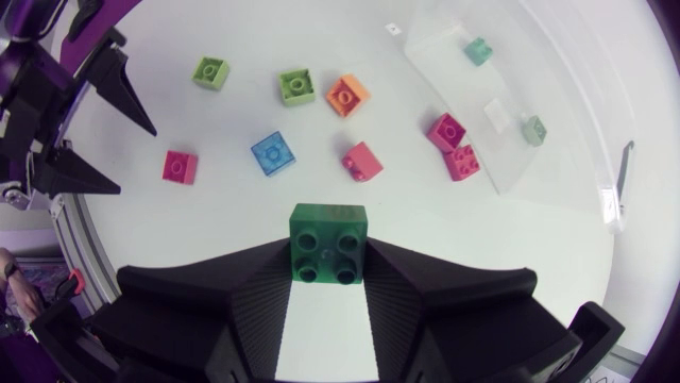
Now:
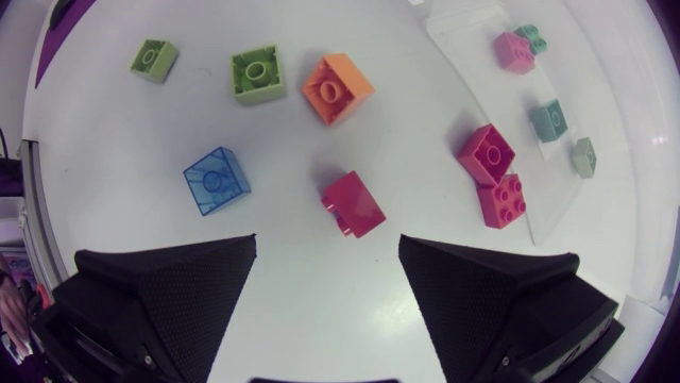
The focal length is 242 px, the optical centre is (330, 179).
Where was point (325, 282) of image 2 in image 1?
hidden
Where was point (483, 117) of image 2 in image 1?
[446, 107]
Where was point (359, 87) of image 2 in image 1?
[363, 94]
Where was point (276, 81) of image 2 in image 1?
[311, 91]
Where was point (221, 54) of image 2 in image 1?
[264, 71]
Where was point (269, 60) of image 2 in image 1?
[305, 77]
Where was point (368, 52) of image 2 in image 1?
[365, 70]
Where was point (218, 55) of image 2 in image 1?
[262, 71]
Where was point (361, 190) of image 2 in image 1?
[368, 152]
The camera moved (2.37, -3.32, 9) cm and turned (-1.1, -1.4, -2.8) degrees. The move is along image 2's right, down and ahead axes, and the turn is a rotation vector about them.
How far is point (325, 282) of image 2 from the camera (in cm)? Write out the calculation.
Same point in image 1: hidden, so can't triangulate
Estimated depth ≈ 15.4 cm
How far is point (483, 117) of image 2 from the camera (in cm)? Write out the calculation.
Same point in image 1: (446, 107)
Lens distortion: too large to triangulate
Estimated depth ≈ 16.1 cm
